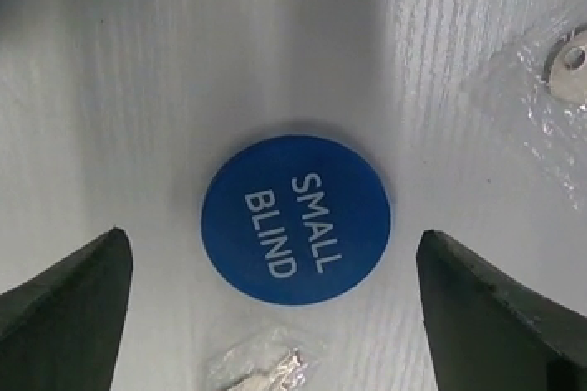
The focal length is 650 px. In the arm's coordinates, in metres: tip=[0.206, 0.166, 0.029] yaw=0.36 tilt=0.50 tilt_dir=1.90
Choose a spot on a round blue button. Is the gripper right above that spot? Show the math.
Round blue button: at (297, 209)
Spot straight below the gripper: (275, 211)
Offset right in the image ~ 0.005 m
Offset up in the image ~ 0.000 m
Image right, in the arm's axes = (cos(yaw), sin(yaw)) = (cos(0.36), sin(0.36)) = (0.936, 0.352)
Image up, in the arm's axes = (-sin(yaw), cos(yaw)) = (-0.352, 0.936)
Move = offset right * image right + offset up * image up = 0.005 * (0.936, 0.352) + 0.000 * (-0.352, 0.936) = (0.005, 0.002) m
Target = tip + move = (0.206, 0.166) + (0.005, 0.002) = (0.211, 0.168) m
Distance to move = sqrt(0.005**2 + 0.002**2) = 0.005 m
Lined up (within 0.02 m)? 0.005 < 0.02, so yes
